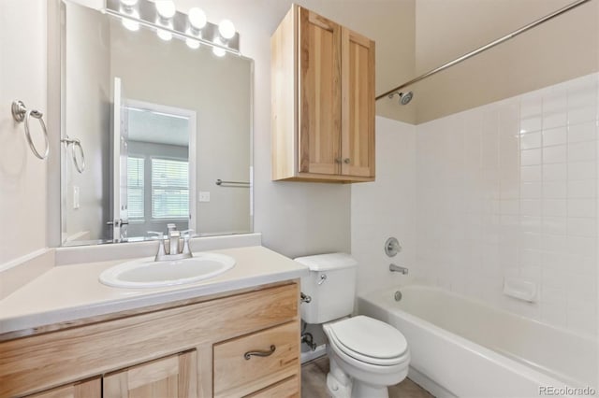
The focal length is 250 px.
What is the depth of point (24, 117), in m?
0.763
